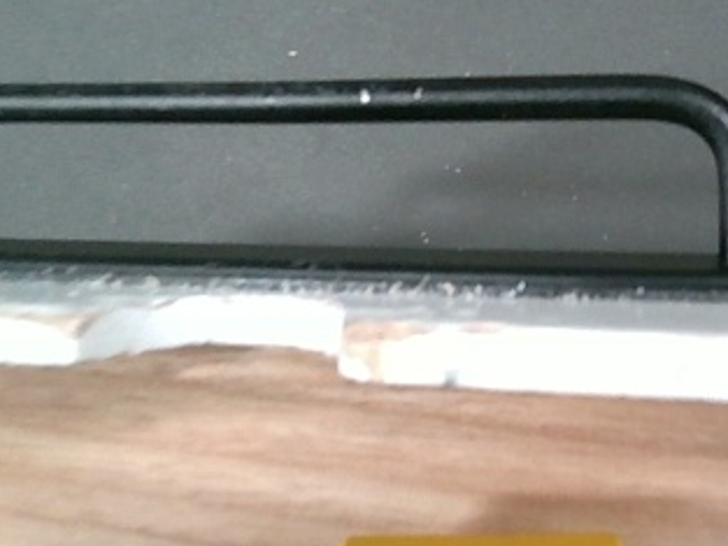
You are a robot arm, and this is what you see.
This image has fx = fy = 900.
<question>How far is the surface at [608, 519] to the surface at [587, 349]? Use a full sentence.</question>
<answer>distance from the surface at [608, 519] to the surface at [587, 349] is roughly 9 centimetres</answer>
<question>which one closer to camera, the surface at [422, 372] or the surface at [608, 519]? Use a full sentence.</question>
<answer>Out of the surface at [422, 372] and the surface at [608, 519], closest to the camera is the surface at [422, 372].</answer>
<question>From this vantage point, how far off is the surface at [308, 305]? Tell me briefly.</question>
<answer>The depth of the surface at [308, 305] is 13 centimetres.</answer>
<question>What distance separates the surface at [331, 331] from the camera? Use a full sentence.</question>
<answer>From the viewpoint of this photo, the surface at [331, 331] is 13 centimetres away.</answer>
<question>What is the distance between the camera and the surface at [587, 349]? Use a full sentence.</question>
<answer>Relative to the camera, the surface at [587, 349] sits at a depth of 11 centimetres.</answer>
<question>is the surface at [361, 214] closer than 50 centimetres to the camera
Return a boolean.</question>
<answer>True</answer>
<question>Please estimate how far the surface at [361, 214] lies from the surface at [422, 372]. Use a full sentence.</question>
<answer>Measured in 3D, the distance from the surface at [361, 214] to the surface at [422, 372] is 20 centimetres.</answer>
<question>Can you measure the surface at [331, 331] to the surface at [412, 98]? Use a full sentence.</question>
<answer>The estimated distance from the surface at [412, 98] to the surface at [331, 331] is 4 centimetres.</answer>
